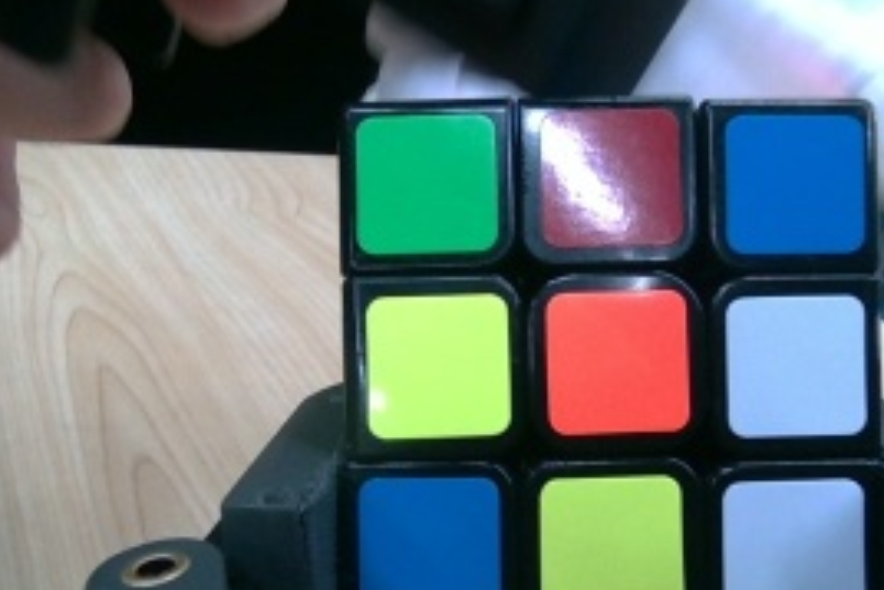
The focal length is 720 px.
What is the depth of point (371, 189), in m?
0.07
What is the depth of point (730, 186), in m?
0.07
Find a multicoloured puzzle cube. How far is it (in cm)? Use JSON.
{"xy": [611, 476], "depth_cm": 7.6}
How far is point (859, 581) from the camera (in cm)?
7.7
